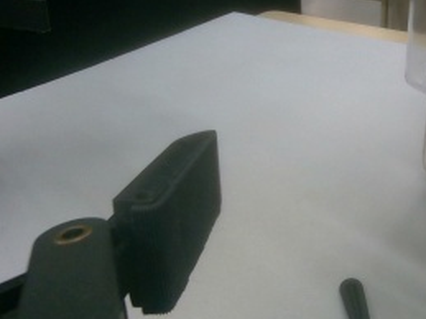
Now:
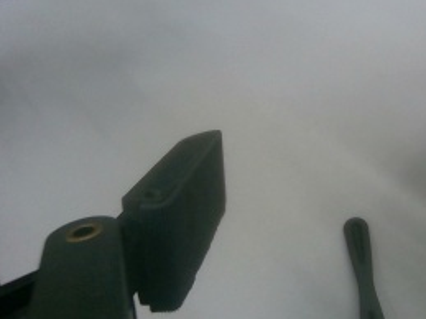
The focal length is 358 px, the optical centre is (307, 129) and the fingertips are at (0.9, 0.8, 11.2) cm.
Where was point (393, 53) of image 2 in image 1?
[369, 131]
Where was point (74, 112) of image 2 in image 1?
[70, 195]
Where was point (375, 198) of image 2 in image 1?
[366, 259]
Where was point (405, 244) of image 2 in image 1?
[399, 298]
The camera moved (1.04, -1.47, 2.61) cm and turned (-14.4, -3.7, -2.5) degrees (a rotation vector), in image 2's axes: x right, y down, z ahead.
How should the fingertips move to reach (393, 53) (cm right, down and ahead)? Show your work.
Same point in image 1: (369, 131)
Lens distortion: small, but the point shifts too little to triangulate reliably
Depth by eye ~ 29.8 cm
Right of the camera = (x - centre x) * depth / focal length = (393 - 307) * 29.8 / 358 = 7.2 cm
Down from the camera = (y - centre y) * depth / focal length = (53 - 129) * 29.8 / 358 = -6.3 cm
Offset = (right, down, depth) - fingertips = (7.2, -6.3, 29.8) - (0.9, 0.8, 11.2) = (6.3, -7.1, 18.6) cm
Is that point where the fingertips would close? no
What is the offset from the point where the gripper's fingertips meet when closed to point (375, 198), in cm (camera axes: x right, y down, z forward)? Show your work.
Same point in image 1: (366, 259)
Lens distortion: small
Corrected for the turn = (366, 259) rotated by (14.4, 3.7, 2.5) degrees = (382, 168)
Shift in y = 168 - 198 = -30 px
Pixels from centre = 168 - 129 = 39 px
Depth = (focal length * move down - pixels from centre * move ahead) / shift = (358 * (-1.47) - 39 * 2.61) / (-30) = (-526.26 - 101.79) / (-30) = -628.05 / (-30) = 20.9 cm
Right of the camera = (x - centre x) * depth / focal length = (375 - 307) * 20.9 / 358 = 4.0 cm
Down from the camera = (y - centre y) * depth / focal length = (198 - 129) * 20.9 / 358 = 4.0 cm
Offset = (right, down, depth) - fingertips = (4.0, 4.0, 20.9) - (0.9, 0.8, 11.2) = (3.1, 3.2, 9.7) cm
Is that point where the fingertips would close? no
